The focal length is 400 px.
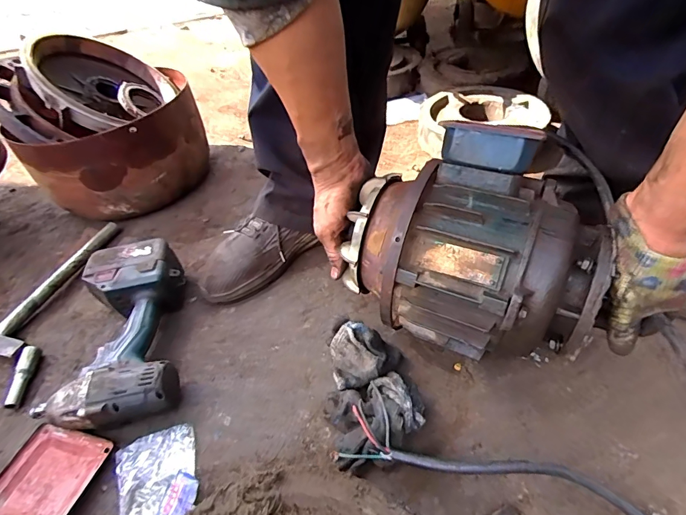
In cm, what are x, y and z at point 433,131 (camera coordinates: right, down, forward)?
(17.4, -24.4, 77.2)

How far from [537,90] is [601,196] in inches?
19.02

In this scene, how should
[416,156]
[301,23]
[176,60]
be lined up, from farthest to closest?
[176,60]
[416,156]
[301,23]

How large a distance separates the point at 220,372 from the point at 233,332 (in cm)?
5.9

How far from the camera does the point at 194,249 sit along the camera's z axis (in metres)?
0.67

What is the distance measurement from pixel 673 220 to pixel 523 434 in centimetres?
24.3

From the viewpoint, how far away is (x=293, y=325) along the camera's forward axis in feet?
1.75

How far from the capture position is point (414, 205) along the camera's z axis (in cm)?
38.4

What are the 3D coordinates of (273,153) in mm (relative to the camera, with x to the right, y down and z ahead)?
(-97, -144, 550)

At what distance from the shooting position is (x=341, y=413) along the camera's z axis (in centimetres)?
41.5

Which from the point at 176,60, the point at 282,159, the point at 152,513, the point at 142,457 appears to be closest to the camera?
the point at 152,513

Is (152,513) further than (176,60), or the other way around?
(176,60)

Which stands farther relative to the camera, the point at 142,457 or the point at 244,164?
the point at 244,164

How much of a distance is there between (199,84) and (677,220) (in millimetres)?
1163

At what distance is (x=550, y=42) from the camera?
453mm

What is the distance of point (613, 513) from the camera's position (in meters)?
0.35

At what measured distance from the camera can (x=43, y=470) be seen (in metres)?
0.42

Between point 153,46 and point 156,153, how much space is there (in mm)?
1232

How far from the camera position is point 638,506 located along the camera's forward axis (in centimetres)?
36.1

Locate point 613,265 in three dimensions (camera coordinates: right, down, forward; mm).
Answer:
(236, 7, 350)

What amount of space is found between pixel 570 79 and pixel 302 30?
1.052ft

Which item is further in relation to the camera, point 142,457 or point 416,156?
point 416,156

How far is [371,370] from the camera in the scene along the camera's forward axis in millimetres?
429
